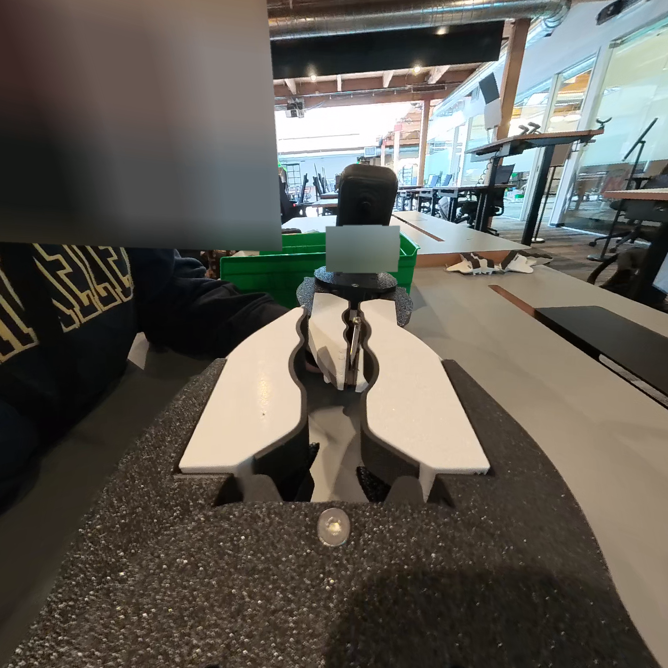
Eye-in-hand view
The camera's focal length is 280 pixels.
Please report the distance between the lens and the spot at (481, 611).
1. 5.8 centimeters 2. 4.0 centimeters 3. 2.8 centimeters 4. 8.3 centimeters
2. 4.0 centimeters
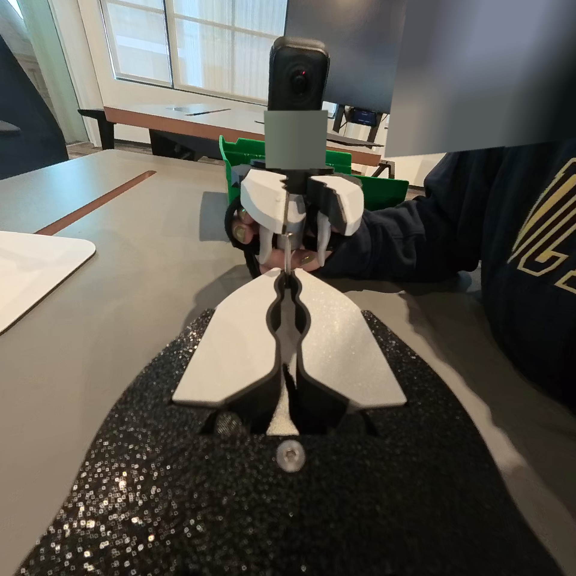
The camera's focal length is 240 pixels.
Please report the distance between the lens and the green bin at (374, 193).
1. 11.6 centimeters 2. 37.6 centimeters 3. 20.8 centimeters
2. 37.6 centimeters
